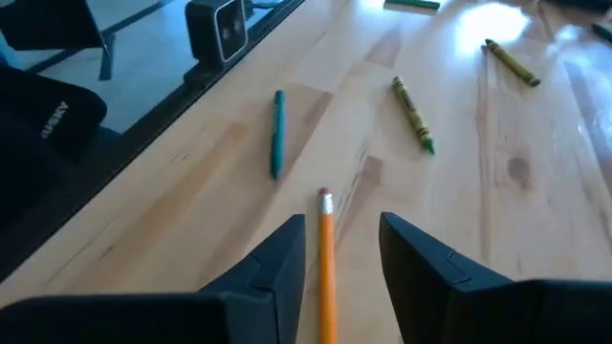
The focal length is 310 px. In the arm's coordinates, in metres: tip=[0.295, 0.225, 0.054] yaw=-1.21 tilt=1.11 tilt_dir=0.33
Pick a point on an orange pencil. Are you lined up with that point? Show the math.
Orange pencil: at (325, 263)
Spot straight below the gripper: (324, 292)
Gap right in the image ≈ 0.000 m
Gap up in the image ≈ 0.015 m
Image right, in the arm's axes = (cos(yaw), sin(yaw)) = (cos(-1.21), sin(-1.21)) = (0.353, -0.936)
Image up, in the arm's axes = (-sin(yaw), cos(yaw)) = (0.936, 0.353)
Move = gap right × image right + gap up × image up = 0.000 × (0.353, -0.936) + 0.015 × (0.936, 0.353) = (0.014, 0.005) m
Target = tip + move = (0.295, 0.225) + (0.014, 0.005) = (0.309, 0.230) m
Distance to move = √(0.014² + 0.005²) = 0.015 m
Lined up (within 0.02 m)? 0.015 < 0.02, so yes
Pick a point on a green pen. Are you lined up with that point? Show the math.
Green pen: at (278, 143)
Spot straight below the gripper: (324, 292)
Gap right in the image ≈ -0.030 m
Gap up in the image ≈ 0.098 m
Image right, in the arm's axes = (cos(yaw), sin(yaw)) = (cos(-1.21), sin(-1.21)) = (0.353, -0.936)
Image up, in the arm's axes = (-sin(yaw), cos(yaw)) = (0.936, 0.353)
Move = gap right × image right + gap up × image up = -0.030 × (0.353, -0.936) + 0.098 × (0.936, 0.353) = (0.081, 0.063) m
Target = tip + move = (0.295, 0.225) + (0.081, 0.063) = (0.376, 0.288) m
Distance to move = √(0.081² + 0.063²) = 0.103 m
Lined up (within 0.02 m)? 0.103 ≥ 0.02, so no
